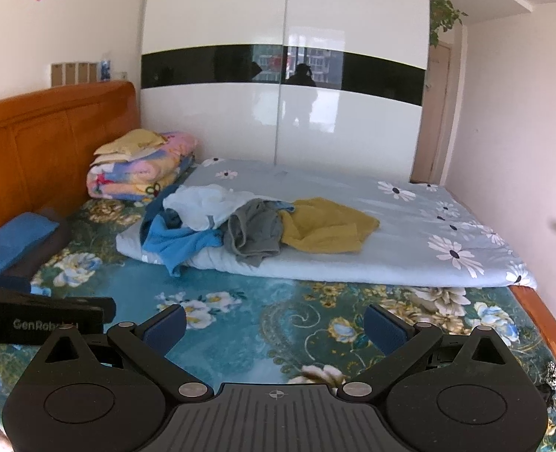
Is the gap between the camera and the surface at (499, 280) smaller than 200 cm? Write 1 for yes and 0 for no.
1
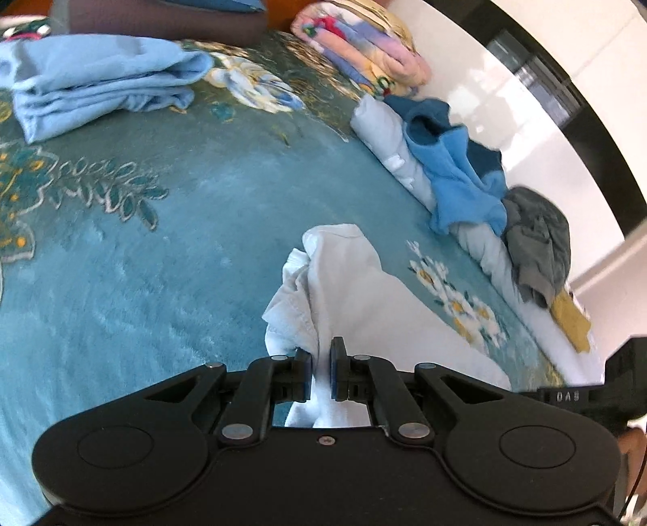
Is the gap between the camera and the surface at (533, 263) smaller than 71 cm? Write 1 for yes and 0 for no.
1
